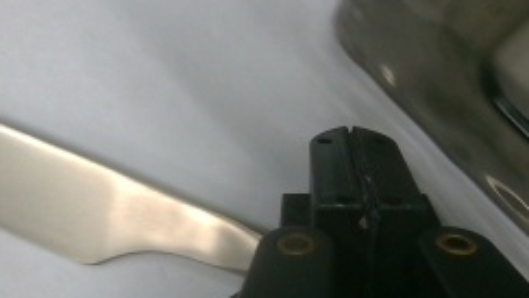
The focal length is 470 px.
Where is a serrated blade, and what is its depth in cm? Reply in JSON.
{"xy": [96, 216], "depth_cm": 10.4}
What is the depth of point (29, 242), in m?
0.101
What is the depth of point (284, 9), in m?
0.122
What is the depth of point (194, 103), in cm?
11.3
